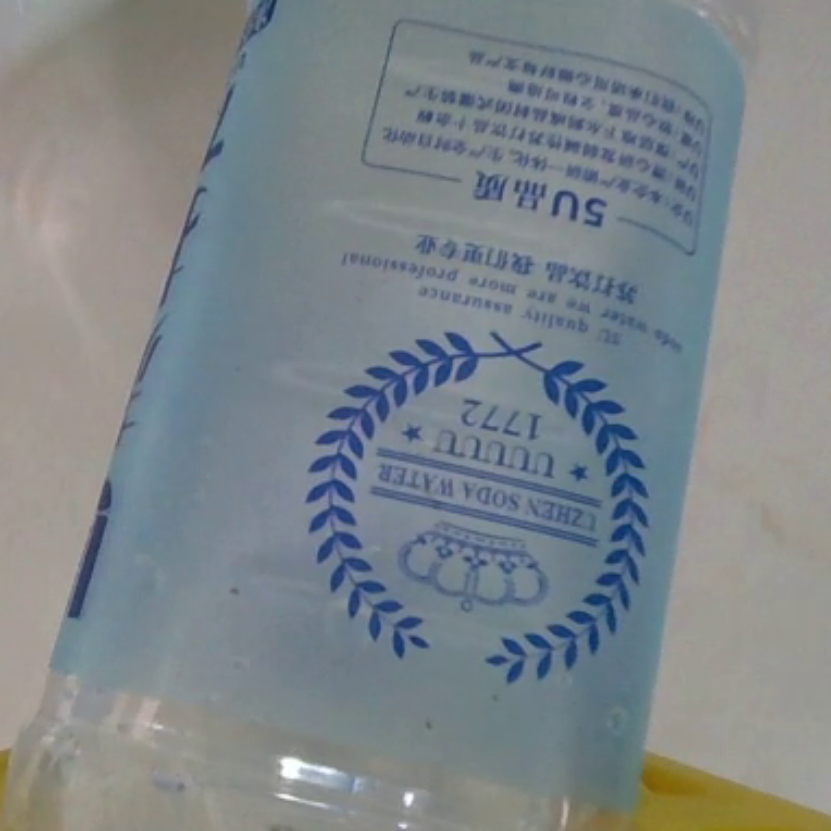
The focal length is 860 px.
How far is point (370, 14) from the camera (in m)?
0.08
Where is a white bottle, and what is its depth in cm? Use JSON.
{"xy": [329, 751], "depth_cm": 6.8}
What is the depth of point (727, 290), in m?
0.14
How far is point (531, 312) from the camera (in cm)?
7.5
